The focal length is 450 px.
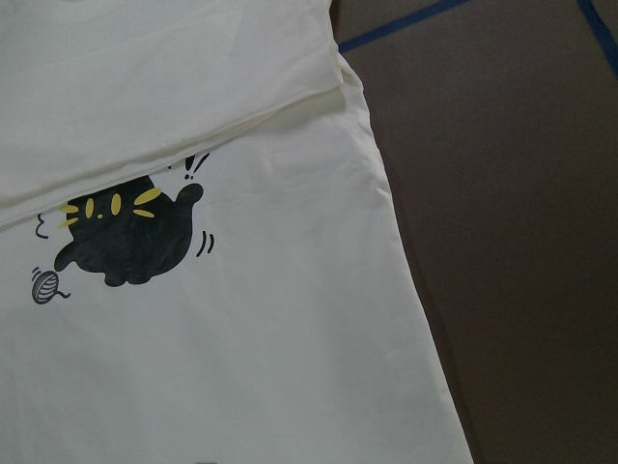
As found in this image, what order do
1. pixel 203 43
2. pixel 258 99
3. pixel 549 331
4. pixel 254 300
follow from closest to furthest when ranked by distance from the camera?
1. pixel 549 331
2. pixel 254 300
3. pixel 258 99
4. pixel 203 43

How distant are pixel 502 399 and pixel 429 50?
0.849 feet

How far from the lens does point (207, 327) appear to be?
354 millimetres

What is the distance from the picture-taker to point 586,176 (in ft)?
0.978

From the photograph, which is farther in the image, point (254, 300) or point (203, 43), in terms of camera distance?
point (203, 43)

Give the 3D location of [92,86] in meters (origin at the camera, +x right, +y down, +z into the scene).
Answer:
(-0.217, -0.144, 0.445)

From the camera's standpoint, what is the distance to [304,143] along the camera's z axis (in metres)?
0.362

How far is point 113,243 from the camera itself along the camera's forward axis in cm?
39.7

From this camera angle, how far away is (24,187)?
43.7 cm

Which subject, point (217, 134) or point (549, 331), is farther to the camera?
point (217, 134)

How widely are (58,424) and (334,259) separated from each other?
274 millimetres

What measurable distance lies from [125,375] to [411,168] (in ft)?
0.929

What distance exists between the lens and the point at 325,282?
333mm

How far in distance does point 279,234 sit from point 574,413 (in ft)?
0.753

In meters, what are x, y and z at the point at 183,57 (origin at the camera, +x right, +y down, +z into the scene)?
(-0.118, -0.162, 0.417)

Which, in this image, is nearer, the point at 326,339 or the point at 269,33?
the point at 326,339

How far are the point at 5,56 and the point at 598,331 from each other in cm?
61.9

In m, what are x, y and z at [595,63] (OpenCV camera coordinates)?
(0.200, -0.117, 0.311)

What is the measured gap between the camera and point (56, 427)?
1.232ft

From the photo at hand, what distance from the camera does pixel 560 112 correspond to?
0.311 m

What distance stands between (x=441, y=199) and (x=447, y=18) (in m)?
0.147

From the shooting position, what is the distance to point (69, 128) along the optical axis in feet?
1.447

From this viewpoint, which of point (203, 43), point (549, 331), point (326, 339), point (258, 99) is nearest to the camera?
point (549, 331)
